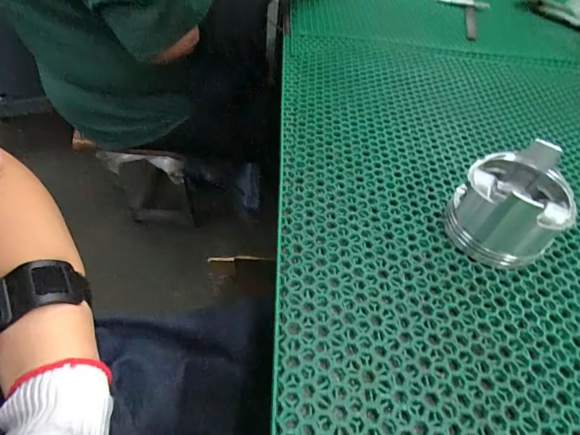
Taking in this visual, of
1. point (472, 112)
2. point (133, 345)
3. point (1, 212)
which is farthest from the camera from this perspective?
point (472, 112)

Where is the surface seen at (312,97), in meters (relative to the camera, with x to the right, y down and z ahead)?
(0.030, -0.155, 0.465)

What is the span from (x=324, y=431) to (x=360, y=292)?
10.6 centimetres

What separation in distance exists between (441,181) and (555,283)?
0.137m

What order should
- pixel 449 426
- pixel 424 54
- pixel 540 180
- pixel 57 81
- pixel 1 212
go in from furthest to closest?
pixel 57 81 → pixel 424 54 → pixel 540 180 → pixel 1 212 → pixel 449 426

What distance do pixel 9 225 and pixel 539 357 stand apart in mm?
397

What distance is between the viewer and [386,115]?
0.449 meters

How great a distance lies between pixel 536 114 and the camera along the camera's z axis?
1.586 feet

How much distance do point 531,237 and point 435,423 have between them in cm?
16.2

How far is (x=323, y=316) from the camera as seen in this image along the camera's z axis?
274 mm

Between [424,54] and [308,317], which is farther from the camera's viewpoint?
[424,54]

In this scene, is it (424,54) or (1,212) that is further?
(424,54)

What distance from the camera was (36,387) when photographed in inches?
8.27

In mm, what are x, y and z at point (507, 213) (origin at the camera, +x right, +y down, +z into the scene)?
(173, -3, 285)

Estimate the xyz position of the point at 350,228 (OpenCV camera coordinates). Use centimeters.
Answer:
(5.6, 1.0, 33.3)

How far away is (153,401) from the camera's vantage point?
0.376 metres

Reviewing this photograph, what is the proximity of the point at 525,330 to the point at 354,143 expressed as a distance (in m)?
0.243

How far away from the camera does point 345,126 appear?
16.84 inches

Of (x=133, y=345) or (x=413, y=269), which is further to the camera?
(x=133, y=345)

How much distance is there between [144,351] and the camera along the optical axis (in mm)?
399

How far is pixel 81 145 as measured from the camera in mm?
828

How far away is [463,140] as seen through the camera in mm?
429

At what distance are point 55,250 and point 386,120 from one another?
1.213 feet
